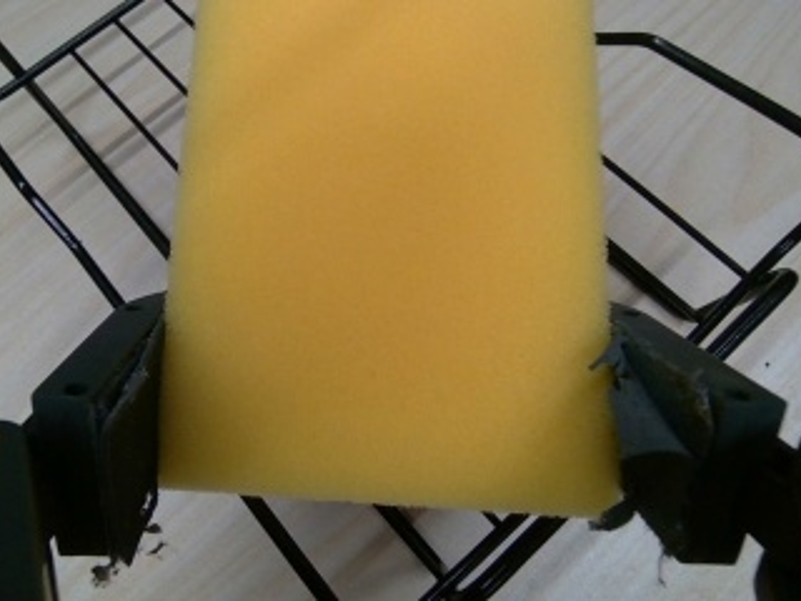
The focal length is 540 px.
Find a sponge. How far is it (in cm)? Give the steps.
Pixel: (389, 324)
Endpoints: (173, 257), (602, 257)
Apparent size = 602 - 173 = 429 px
Real size ≈ 6.6 cm
Distance from the camera = focal length × real size / apparent size = 540 × 6.6 / 429 = 8.3 cm
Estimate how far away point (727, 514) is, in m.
0.07
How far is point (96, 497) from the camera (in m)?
0.07
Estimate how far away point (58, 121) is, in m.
0.21
